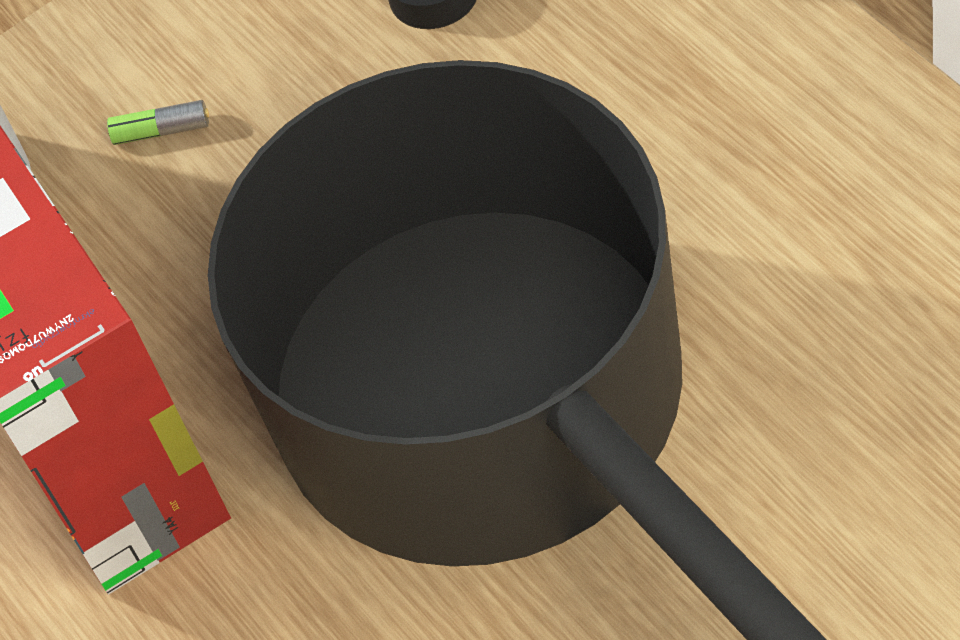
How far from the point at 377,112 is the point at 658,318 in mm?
176

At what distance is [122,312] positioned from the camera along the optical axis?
991 millimetres

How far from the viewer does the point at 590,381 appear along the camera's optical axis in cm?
100.8

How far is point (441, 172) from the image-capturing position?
117.1 cm

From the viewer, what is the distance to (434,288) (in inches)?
46.38

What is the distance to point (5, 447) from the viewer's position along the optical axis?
3.844 feet

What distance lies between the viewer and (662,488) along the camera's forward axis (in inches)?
37.77

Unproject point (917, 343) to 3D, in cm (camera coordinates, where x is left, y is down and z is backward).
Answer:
(-20.1, 1.1, -112.5)

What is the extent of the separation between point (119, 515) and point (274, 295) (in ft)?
0.439

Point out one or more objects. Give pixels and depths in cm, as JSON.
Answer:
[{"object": "pot", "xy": [469, 317], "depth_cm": 116.6}]

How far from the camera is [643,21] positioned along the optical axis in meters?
1.253

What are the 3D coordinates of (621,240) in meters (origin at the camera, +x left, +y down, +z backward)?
(-0.067, -0.038, -1.159)

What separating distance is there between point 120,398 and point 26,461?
0.152ft

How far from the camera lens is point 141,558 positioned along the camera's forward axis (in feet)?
3.649

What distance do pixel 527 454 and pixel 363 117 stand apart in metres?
0.195

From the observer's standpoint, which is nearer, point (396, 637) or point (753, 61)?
point (396, 637)

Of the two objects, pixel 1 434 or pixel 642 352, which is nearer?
pixel 642 352

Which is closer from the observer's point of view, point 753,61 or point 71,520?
point 71,520
